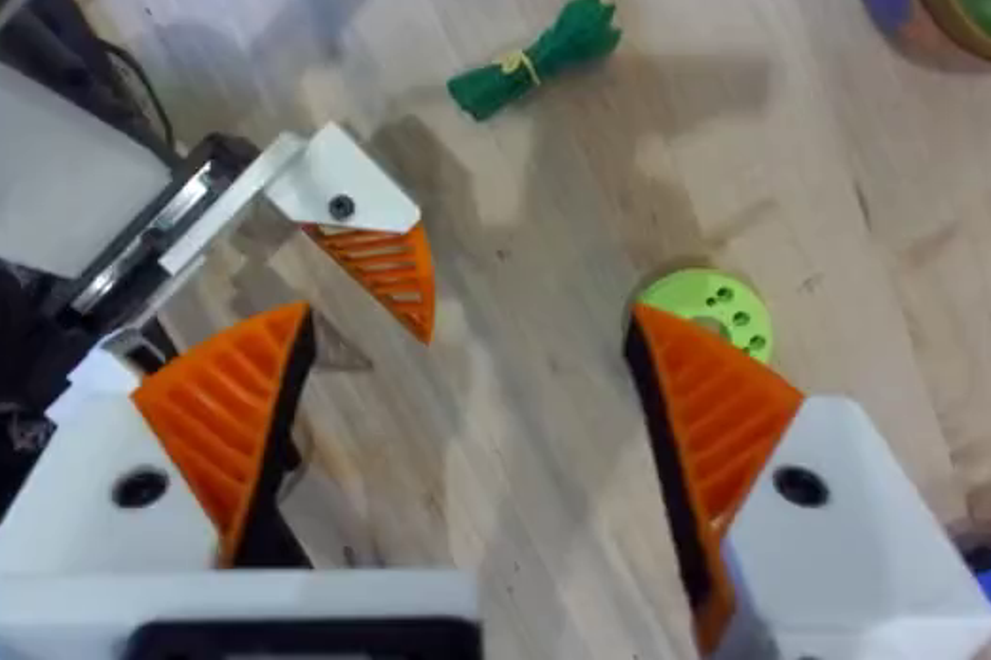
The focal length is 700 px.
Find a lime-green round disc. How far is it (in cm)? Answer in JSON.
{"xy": [701, 296], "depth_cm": 42.3}
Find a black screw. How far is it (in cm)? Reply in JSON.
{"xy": [342, 205], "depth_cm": 28.1}
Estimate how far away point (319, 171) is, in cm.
27.5
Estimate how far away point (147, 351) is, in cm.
31.4
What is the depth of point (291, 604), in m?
0.093
